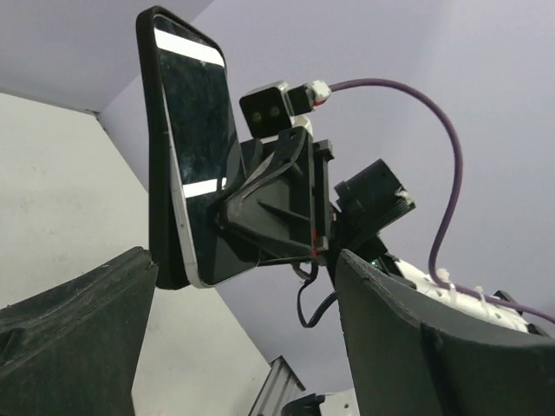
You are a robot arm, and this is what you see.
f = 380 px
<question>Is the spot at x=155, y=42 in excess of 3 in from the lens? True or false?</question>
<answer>true</answer>
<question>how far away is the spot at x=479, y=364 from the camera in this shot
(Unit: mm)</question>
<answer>53 mm</answer>
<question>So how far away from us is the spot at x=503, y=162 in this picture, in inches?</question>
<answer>30 in</answer>
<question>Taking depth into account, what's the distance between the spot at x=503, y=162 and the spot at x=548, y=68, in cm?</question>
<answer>19 cm</answer>
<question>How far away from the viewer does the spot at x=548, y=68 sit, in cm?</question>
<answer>75 cm</answer>
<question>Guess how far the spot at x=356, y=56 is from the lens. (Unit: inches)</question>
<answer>32 in</answer>
